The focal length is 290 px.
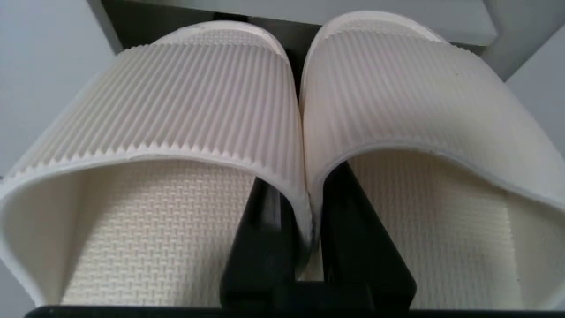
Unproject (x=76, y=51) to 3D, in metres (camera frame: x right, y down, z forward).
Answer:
(-0.153, -0.079, 0.215)

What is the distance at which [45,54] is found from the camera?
220mm

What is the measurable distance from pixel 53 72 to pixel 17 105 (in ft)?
0.256

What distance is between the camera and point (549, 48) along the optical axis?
17.3 cm

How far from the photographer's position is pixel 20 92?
0.258 m

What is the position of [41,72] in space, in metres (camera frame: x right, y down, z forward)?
(-0.196, -0.070, 0.236)

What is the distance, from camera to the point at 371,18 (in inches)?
6.80

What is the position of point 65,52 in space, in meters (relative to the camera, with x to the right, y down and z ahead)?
(-0.162, -0.079, 0.217)

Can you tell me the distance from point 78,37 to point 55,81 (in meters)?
0.065

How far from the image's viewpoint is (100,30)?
0.650 feet

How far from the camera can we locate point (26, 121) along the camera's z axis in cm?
29.5

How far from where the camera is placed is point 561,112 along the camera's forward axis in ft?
0.598

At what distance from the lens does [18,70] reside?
0.771ft

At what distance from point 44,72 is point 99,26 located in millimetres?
83

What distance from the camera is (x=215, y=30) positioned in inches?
7.27
